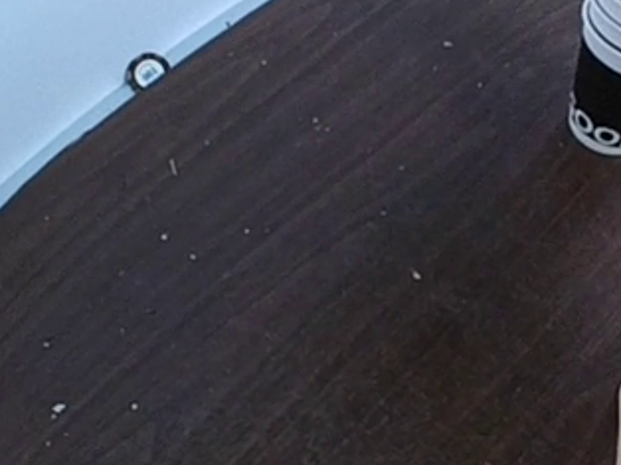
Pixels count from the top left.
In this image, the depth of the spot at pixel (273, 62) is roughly 0.551 m.
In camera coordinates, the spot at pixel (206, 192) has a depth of 0.484 m.
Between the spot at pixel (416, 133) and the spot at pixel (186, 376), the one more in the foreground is the spot at pixel (186, 376).
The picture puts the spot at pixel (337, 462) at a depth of 0.370 m.
